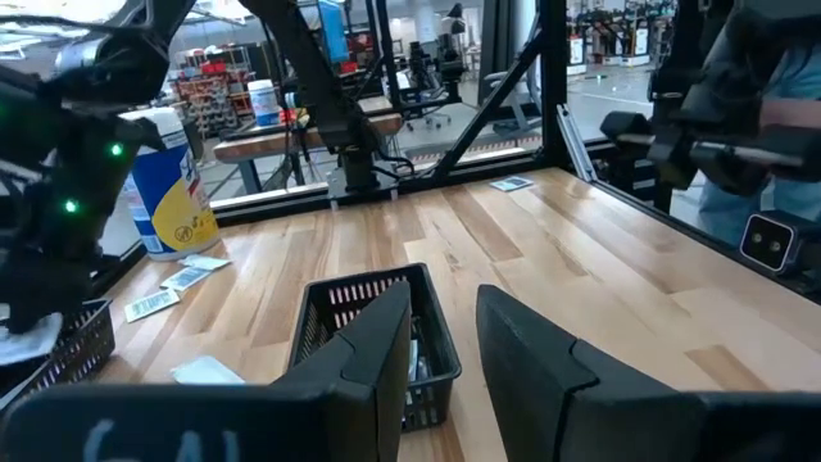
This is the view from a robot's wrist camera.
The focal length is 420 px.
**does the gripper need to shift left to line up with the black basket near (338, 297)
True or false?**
True.

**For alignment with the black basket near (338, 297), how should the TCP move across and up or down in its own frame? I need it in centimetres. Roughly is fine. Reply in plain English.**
You'd move 8 cm left and 13 cm down.

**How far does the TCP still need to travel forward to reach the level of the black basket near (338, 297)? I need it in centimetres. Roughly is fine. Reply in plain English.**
25 cm more.

